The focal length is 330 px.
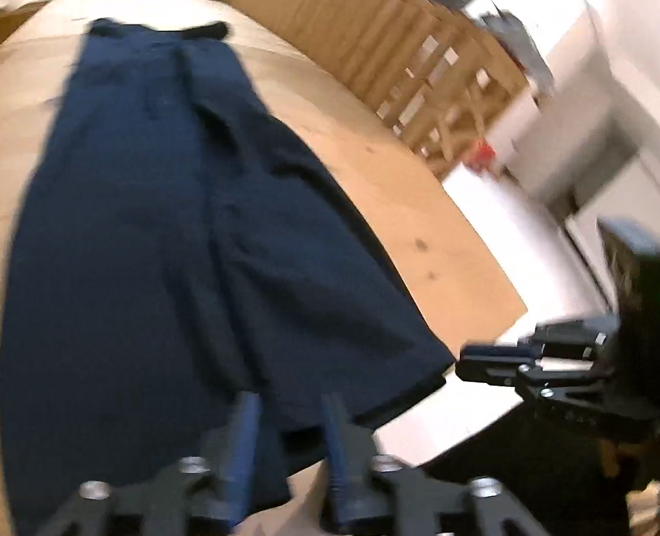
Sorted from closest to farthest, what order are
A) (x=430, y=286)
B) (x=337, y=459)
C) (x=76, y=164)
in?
(x=337, y=459)
(x=76, y=164)
(x=430, y=286)

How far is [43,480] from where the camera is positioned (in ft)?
0.245

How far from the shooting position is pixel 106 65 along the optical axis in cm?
25.8

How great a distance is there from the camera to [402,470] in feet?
0.228

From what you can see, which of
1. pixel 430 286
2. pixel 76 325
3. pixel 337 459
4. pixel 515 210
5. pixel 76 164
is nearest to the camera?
pixel 337 459

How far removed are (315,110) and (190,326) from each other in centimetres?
38.7

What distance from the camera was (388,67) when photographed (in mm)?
531

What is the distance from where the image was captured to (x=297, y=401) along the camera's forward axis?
155mm

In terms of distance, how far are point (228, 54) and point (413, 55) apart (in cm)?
31.5

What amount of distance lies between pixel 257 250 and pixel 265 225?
0.077 ft

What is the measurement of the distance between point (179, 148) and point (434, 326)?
0.252 meters

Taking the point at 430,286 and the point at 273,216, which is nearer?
the point at 273,216

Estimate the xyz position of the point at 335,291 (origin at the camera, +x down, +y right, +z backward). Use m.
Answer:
(0.014, 0.003, -0.201)

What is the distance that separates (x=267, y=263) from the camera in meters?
0.194

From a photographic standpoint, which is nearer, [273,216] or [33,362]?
[33,362]

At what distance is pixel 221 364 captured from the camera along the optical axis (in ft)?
0.487

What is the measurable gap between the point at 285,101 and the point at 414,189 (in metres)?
0.208

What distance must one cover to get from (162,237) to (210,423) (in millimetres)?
107

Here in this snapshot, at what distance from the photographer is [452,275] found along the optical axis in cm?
34.0

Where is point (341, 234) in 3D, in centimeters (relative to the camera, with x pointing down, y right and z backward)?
(-2.5, 0.9, -24.0)

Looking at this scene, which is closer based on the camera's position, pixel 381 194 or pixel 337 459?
pixel 337 459

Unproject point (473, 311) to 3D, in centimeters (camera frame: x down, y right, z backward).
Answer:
(4.1, 15.1, -32.3)

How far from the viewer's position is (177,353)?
0.462 feet
